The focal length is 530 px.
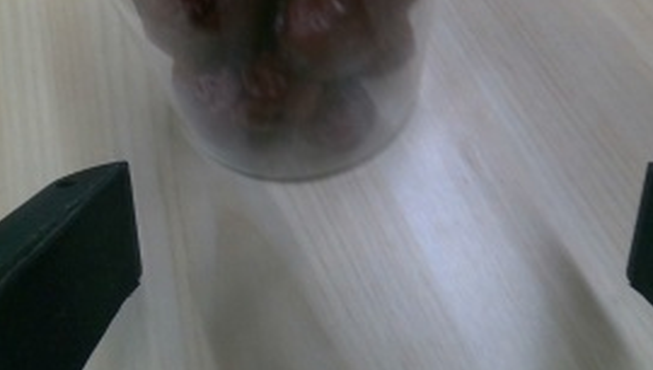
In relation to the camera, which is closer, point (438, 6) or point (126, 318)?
point (126, 318)

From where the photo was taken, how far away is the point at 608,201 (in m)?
0.13

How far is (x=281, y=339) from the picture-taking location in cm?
12.2

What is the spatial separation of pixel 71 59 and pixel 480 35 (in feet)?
0.41

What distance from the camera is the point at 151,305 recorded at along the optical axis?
128 mm

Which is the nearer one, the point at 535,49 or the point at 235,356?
the point at 235,356

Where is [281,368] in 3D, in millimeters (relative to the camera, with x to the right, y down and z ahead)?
(-10, 40, 119)

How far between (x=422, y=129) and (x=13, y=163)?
11.3 cm

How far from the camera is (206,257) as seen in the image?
0.13 m

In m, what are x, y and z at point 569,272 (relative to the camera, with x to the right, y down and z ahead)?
(0.058, 0.020, 0.125)

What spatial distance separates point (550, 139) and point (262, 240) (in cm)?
8.1

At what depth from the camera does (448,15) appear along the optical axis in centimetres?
16.0

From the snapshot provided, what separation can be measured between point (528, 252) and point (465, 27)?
0.07m

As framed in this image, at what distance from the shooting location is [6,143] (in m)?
0.15

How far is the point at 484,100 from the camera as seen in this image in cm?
14.6

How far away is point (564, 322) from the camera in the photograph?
120mm

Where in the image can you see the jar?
[291,39]
